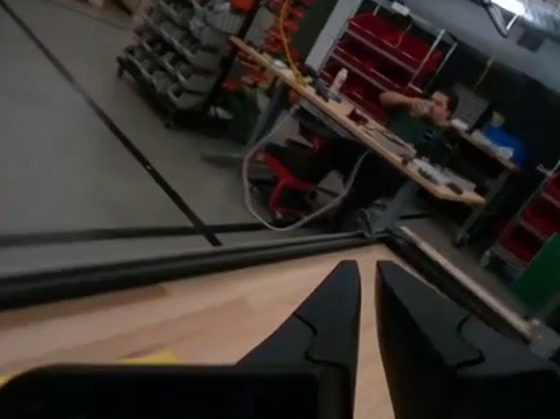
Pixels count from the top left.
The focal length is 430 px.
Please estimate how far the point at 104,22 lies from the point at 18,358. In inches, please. Looks like 226.6 inches.
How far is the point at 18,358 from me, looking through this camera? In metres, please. That's 0.297 metres.
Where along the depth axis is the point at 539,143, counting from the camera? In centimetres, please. That's 447.1 centimetres.
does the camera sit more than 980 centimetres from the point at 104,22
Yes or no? No.
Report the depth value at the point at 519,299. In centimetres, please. 370.8 centimetres.
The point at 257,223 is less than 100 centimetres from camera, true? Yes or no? No.
